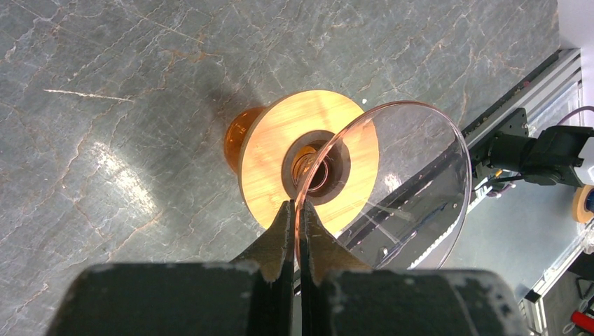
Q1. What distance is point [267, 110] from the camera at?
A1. 20.9 cm

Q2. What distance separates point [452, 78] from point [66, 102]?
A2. 50.2 cm

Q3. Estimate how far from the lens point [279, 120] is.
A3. 21.1 cm

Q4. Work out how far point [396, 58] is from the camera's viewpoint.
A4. 41.9 cm

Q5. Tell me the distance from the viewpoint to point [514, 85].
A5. 55.5 cm

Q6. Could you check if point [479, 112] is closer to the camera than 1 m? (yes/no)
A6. yes

